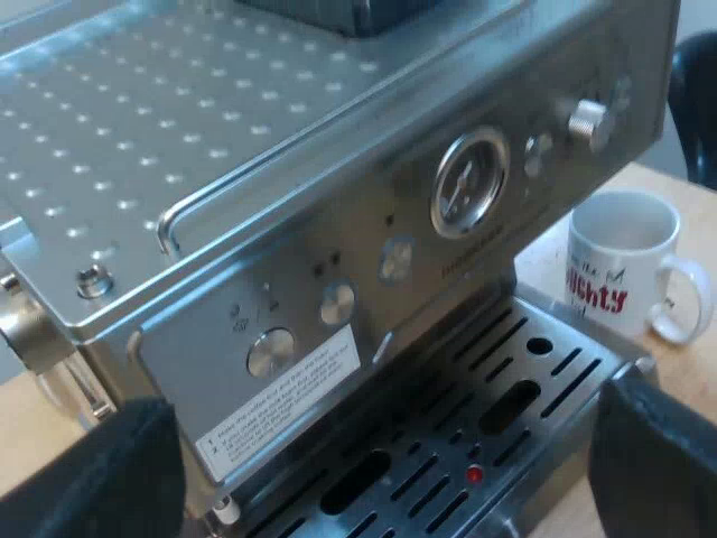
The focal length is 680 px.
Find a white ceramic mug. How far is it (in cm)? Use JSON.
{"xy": [623, 260], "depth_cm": 50.8}
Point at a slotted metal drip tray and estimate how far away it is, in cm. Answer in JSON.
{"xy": [437, 453], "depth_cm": 45.0}
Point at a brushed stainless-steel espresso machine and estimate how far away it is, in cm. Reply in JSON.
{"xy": [270, 215], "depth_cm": 20.9}
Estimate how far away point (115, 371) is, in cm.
19.5
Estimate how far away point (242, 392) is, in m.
0.233
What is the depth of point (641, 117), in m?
0.345
